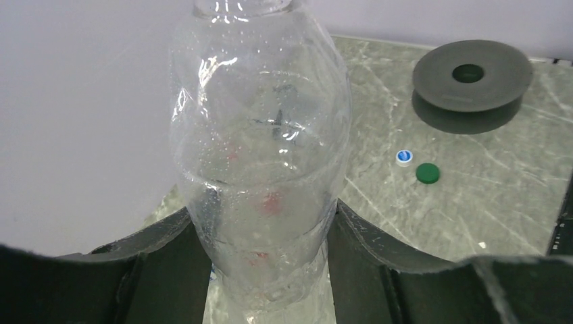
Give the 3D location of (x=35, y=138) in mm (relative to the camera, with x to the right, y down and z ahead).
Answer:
(-429, -44, 494)

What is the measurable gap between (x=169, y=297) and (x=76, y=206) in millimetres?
636

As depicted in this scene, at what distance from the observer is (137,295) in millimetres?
62

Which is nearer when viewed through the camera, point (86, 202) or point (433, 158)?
point (433, 158)

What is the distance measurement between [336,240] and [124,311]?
0.253ft

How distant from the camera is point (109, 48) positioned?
534mm

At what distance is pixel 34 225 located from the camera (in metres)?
0.536

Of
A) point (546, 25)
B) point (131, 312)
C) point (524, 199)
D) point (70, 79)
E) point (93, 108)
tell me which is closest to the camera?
point (131, 312)

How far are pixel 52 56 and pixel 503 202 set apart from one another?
781 millimetres

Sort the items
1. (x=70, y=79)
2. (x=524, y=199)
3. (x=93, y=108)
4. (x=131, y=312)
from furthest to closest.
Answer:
(x=93, y=108), (x=70, y=79), (x=524, y=199), (x=131, y=312)

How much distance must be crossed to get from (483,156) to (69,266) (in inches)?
24.49

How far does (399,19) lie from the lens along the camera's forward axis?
0.762 m

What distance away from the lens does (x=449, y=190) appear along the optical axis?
51.1 centimetres

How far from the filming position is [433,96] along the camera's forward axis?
55.2 cm

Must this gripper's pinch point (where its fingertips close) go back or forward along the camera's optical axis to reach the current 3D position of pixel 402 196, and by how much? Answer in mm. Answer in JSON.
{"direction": "forward", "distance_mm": 384}

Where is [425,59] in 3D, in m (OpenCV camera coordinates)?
(0.294, -0.219, 0.610)

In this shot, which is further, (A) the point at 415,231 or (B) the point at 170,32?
(B) the point at 170,32

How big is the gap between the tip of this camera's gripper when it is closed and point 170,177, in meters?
0.639

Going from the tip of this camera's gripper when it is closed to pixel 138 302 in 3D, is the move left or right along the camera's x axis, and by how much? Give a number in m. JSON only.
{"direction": "left", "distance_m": 0.026}

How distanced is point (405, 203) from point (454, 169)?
4.42 inches

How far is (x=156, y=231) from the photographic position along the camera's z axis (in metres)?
0.091

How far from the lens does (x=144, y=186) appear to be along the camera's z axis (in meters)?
0.679

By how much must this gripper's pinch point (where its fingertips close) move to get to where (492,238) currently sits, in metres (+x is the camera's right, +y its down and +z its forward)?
(0.328, 0.099, 0.301)

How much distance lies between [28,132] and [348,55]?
2.381 feet

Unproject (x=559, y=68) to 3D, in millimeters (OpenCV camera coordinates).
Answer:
(547, -190, 576)

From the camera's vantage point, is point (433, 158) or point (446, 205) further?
point (433, 158)

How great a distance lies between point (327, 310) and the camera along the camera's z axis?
470mm
